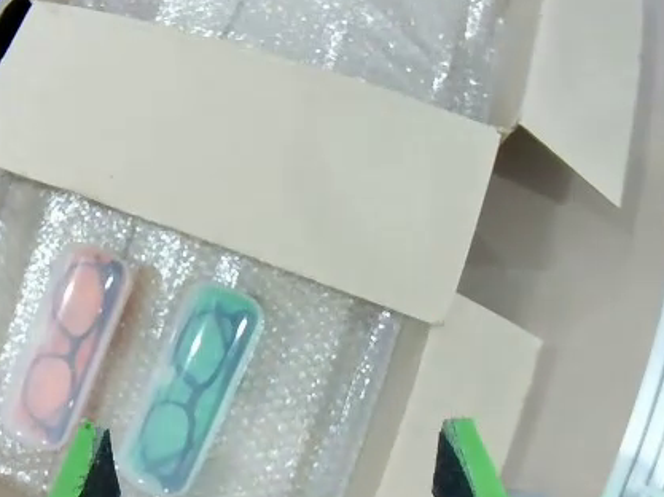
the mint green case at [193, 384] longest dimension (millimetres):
161
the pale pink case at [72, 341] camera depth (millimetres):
438
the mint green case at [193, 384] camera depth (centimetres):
40
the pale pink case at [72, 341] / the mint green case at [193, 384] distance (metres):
0.11
